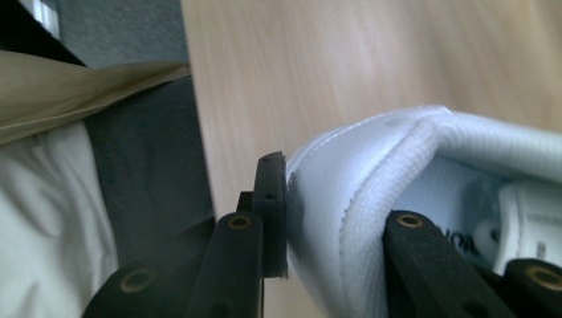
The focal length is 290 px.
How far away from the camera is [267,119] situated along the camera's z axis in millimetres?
225

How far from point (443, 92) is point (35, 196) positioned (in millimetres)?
381

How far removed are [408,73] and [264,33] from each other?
117mm

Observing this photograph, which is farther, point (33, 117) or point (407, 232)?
point (33, 117)

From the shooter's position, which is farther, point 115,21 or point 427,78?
point 115,21

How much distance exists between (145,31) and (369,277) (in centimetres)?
113.3

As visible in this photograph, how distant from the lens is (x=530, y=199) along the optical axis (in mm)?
106

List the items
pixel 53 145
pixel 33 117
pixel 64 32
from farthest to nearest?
pixel 64 32, pixel 53 145, pixel 33 117

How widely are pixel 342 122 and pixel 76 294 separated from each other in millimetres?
305

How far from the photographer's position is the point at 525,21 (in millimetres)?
208

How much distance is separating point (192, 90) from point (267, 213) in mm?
289

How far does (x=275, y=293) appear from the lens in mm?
206

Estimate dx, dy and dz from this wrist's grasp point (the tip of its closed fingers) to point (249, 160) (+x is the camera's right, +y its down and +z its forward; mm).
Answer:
(-32, -7, 110)

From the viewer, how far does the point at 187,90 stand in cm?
33.7

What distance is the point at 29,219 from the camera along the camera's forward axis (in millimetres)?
274

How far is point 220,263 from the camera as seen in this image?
6.0 centimetres

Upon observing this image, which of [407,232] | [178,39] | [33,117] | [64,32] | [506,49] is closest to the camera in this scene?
[407,232]

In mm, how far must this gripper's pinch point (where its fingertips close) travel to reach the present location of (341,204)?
35

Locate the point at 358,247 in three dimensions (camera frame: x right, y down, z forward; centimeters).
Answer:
(2.0, 2.2, 7.3)

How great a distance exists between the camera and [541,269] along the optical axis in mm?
60

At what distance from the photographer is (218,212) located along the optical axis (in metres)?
0.220

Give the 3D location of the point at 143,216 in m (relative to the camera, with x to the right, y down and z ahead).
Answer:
(-0.153, 0.064, 0.323)

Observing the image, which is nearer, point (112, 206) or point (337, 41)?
point (337, 41)

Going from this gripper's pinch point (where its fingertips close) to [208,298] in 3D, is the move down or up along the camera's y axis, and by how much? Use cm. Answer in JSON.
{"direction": "down", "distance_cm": 1.7}

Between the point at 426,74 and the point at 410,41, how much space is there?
29 mm

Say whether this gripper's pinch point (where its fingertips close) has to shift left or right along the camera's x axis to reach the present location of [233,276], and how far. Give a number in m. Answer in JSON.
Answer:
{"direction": "left", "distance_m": 0.018}

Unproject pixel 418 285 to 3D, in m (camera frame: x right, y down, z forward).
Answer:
(0.026, 0.024, 0.055)
